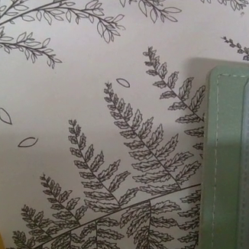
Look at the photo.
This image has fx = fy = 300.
The arm's lateral step to align the jaws with the card holder located at (x=226, y=199) is 2.4 cm right.
For the fingertips to be even with the card holder located at (x=226, y=199), the arm must advance 0.7 cm.
